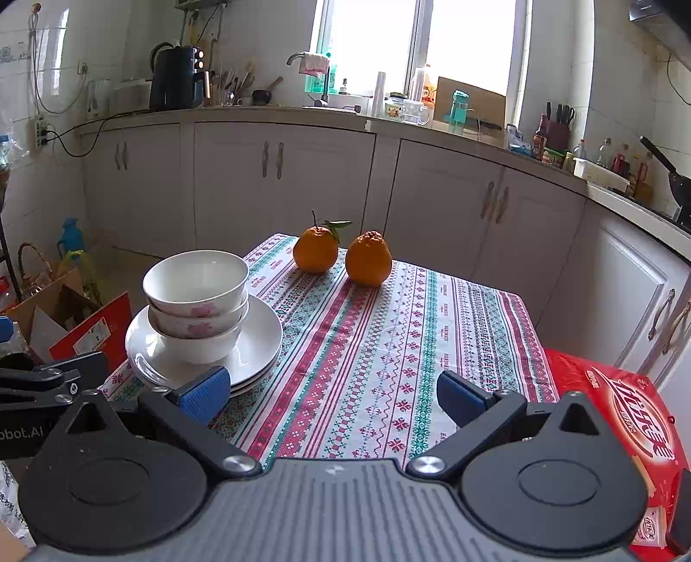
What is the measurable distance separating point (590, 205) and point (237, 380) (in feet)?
4.145

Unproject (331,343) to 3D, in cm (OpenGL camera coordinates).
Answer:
(-0.4, -6.2, -41.9)

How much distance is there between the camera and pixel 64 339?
582 millimetres

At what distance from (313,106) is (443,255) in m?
0.940

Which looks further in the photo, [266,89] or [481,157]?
[266,89]

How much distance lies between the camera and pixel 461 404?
113 millimetres

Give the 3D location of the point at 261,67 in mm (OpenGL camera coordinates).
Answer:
(-382, 1198, -1337)

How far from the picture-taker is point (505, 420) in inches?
2.91

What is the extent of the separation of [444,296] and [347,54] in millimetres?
1487

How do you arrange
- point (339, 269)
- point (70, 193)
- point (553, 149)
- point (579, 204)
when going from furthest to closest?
point (70, 193)
point (553, 149)
point (579, 204)
point (339, 269)

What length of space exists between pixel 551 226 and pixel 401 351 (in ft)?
3.252

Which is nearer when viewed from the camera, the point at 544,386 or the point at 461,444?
the point at 461,444

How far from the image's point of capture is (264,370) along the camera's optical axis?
30.6cm

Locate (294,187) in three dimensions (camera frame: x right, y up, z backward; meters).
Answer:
(-0.151, 0.412, -1.166)

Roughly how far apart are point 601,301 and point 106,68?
2.559m

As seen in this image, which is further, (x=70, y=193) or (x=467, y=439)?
(x=70, y=193)

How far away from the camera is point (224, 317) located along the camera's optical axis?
11.25 inches

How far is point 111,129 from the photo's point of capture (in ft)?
3.716

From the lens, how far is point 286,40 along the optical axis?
1249mm

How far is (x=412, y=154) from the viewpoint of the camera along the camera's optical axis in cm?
101.5

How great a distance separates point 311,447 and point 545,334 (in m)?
1.237

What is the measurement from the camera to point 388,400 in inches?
13.75

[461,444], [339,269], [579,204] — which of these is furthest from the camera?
[579,204]
